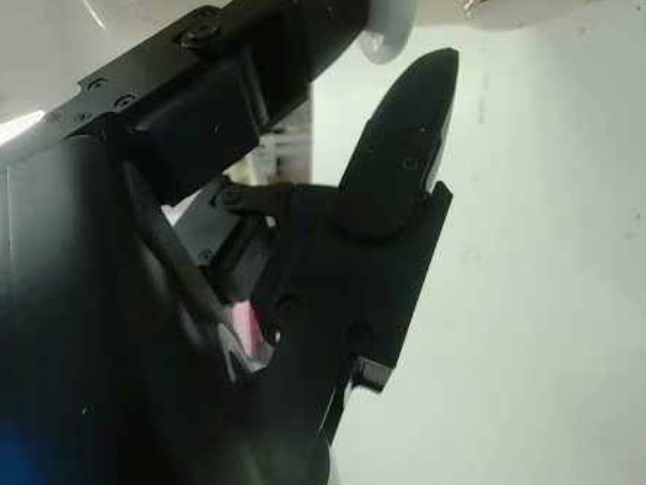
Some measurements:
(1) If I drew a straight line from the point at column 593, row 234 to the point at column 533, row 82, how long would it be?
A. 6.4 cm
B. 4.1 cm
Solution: A. 6.4 cm
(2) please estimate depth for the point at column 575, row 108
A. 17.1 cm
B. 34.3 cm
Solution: A. 17.1 cm
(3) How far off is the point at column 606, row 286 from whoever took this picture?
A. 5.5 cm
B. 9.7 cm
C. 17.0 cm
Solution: C. 17.0 cm
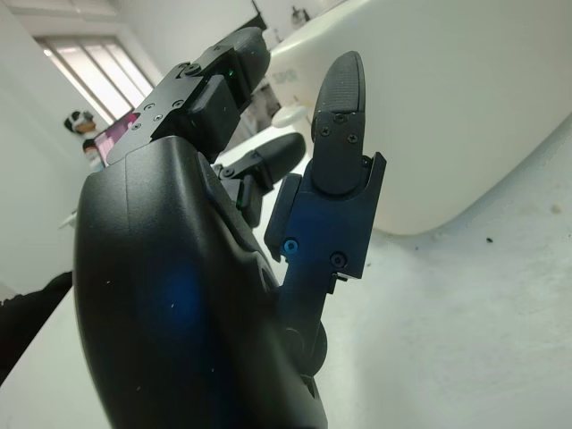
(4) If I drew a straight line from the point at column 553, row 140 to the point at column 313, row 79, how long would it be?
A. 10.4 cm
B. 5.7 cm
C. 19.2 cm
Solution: C. 19.2 cm
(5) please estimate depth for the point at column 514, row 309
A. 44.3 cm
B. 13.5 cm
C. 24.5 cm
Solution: B. 13.5 cm
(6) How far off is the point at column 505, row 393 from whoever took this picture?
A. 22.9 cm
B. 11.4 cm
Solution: B. 11.4 cm
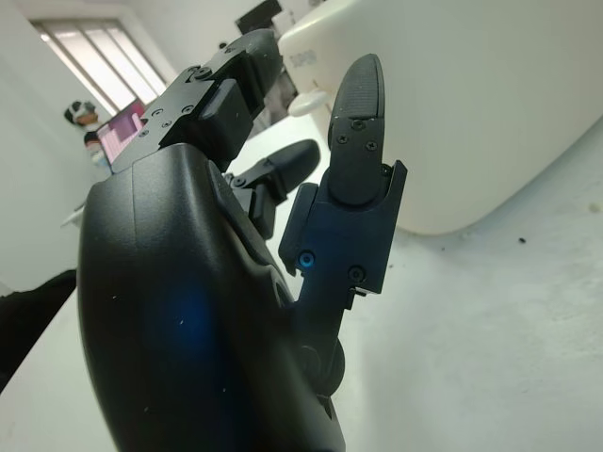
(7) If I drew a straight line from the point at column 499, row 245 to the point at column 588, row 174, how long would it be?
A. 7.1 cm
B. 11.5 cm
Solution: A. 7.1 cm
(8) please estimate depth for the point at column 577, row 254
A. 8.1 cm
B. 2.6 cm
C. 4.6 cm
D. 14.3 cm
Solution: D. 14.3 cm
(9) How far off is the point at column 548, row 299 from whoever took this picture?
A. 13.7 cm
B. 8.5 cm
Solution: A. 13.7 cm
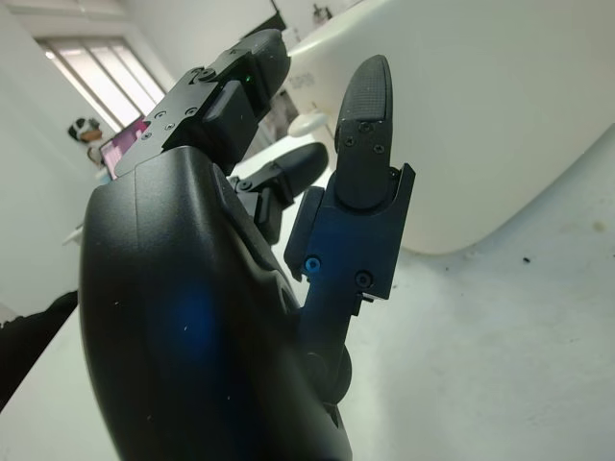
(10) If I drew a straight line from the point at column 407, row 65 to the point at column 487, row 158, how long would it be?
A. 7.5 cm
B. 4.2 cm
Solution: A. 7.5 cm
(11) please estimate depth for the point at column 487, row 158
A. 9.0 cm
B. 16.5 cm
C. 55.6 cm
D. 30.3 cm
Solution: B. 16.5 cm
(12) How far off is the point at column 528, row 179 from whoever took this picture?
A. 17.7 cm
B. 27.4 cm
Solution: A. 17.7 cm
